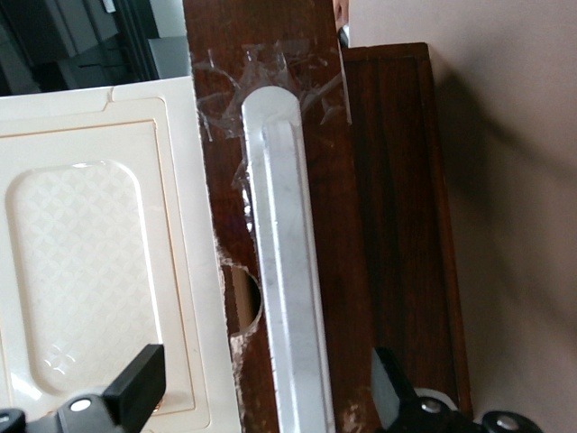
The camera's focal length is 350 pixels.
Prompt: Which one is less deep in the scene, point (x=367, y=72) or the white handle seen at (x=284, y=271)?
Response: white handle seen at (x=284, y=271)

Prompt: Camera-to-point (x=420, y=322) range, in cm?
Response: 31.4

Prompt: How far does point (x=416, y=248) lie from the point of view of this shot, in cm?
Response: 31.1

Prompt: For this image, determine the depth of point (x=191, y=51). Measure in cm.
Response: 17.1

